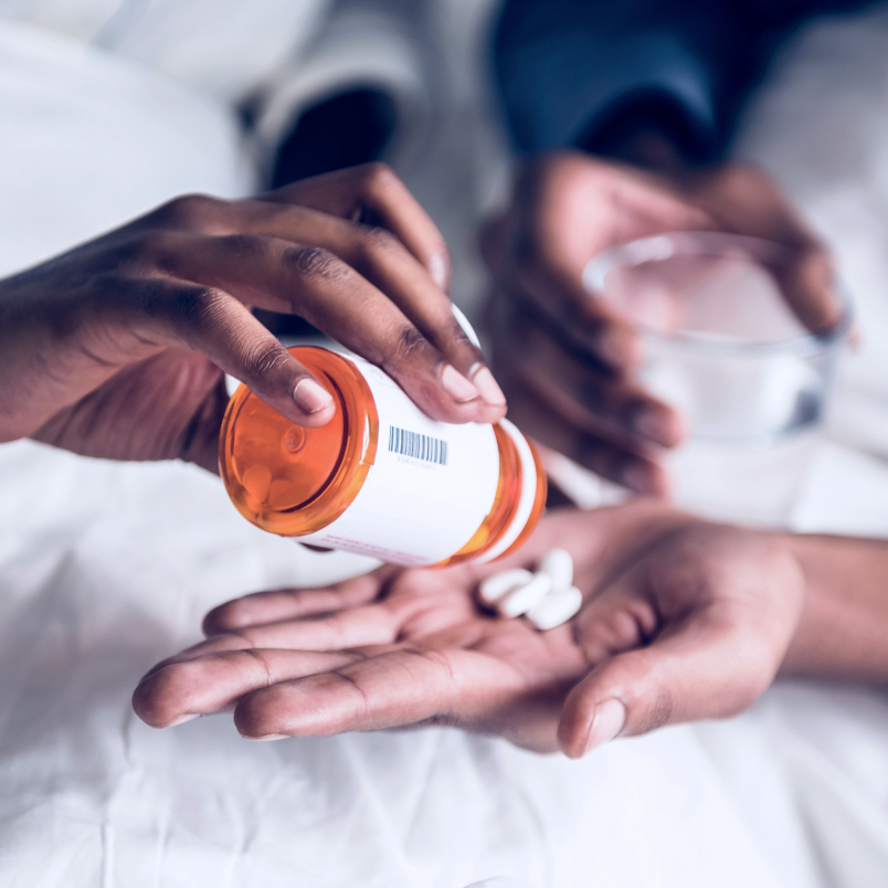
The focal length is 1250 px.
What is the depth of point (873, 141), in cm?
46.3
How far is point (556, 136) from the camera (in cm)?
54.4
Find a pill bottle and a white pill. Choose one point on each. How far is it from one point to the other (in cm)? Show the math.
Pill bottle: at (380, 472), depth ≈ 25.9 cm
White pill: at (556, 609), depth ≈ 30.7 cm
Difference across the image ≈ 5.4 cm
Depth difference = 30.7 - 25.9 = 4.8 cm
Straight-line distance = √(difference across the image² + depth difference²) = √(5.4² + 4.8²) = 7.2 cm
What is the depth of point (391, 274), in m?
0.281
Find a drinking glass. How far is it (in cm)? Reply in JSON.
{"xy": [725, 365], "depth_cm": 37.4}
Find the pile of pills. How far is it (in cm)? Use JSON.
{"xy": [536, 591], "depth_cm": 30.9}
